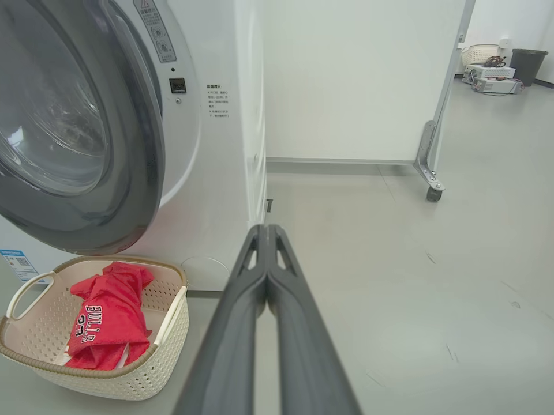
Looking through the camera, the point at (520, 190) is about 1077 mm away.
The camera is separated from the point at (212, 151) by 431 mm.
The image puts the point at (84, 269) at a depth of 524 mm.
